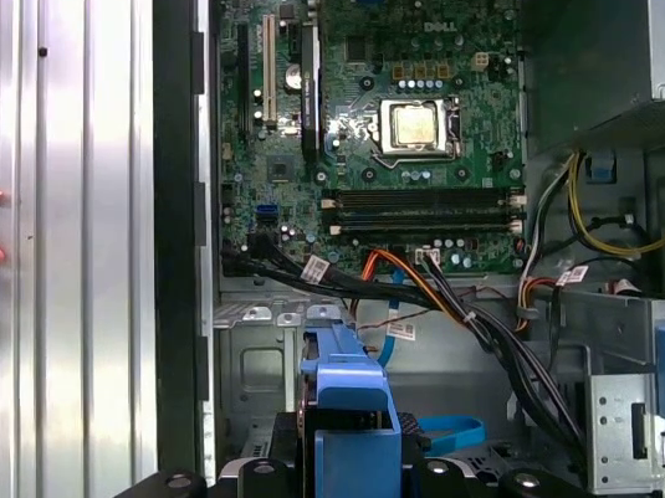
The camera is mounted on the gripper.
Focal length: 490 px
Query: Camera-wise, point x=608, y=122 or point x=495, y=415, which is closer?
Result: point x=608, y=122
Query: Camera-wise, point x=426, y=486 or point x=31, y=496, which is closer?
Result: point x=426, y=486
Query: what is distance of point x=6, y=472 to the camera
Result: approximately 40.2 centimeters
